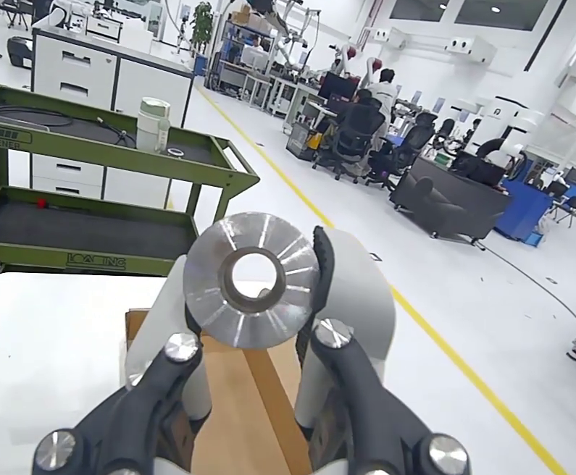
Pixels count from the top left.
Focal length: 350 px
How far back from the lens is the green cart at x=88, y=179? Round it.

1.9 metres

Depth reading at pixel x=33, y=279? Round it.

0.6 metres

For pixel x=293, y=145 and pixel x=58, y=265, which is farther from the camera?

Pixel x=293, y=145

Is pixel x=422, y=292 or is pixel x=506, y=34 the farther one from the camera?

Pixel x=506, y=34

From where this photo was taken, how far away is pixel x=43, y=255? Round it.

0.9 metres

What's the range from the camera to pixel x=264, y=53? Round it.

6.4 metres

Between pixel x=33, y=279 and the green cart at x=88, y=179, how far is it? Round it.

1.5 metres

